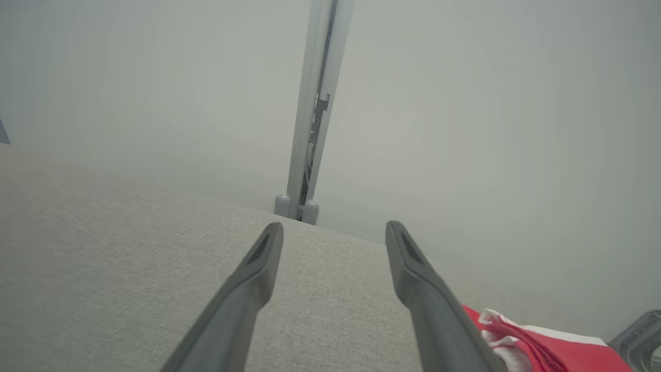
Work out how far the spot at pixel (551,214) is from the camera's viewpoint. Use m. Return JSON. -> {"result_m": 0.554}
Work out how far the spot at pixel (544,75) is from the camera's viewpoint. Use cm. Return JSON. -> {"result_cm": 44.2}
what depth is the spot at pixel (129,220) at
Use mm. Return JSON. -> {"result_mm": 281}
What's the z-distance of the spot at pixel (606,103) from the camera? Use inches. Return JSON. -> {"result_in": 17.2}
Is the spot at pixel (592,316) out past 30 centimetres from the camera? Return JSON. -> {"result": true}
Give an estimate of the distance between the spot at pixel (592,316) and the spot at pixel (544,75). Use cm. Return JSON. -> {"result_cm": 64.9}
